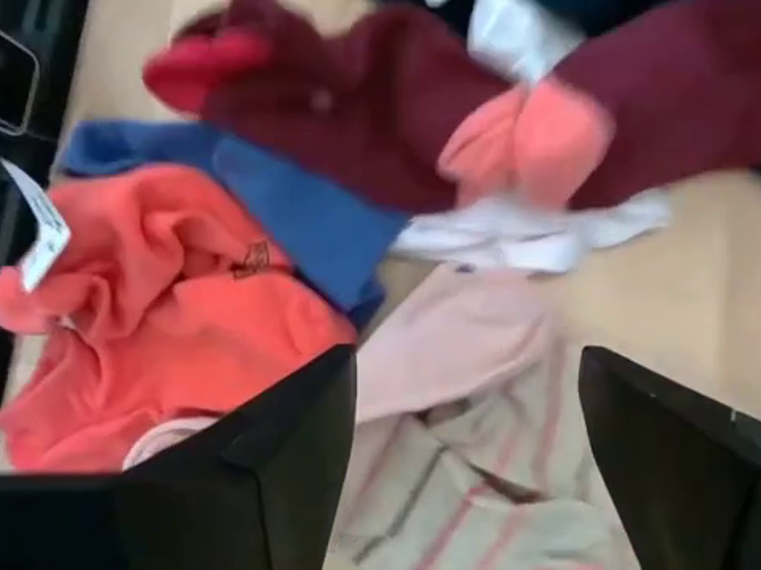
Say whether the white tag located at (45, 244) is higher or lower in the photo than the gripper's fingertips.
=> higher
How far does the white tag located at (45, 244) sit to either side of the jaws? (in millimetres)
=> 158 mm left
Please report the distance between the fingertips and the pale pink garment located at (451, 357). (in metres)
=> 0.103 m
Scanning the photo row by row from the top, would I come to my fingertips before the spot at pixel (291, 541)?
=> yes
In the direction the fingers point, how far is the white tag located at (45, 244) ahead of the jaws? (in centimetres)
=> 9.3 cm
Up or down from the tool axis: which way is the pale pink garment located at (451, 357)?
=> down
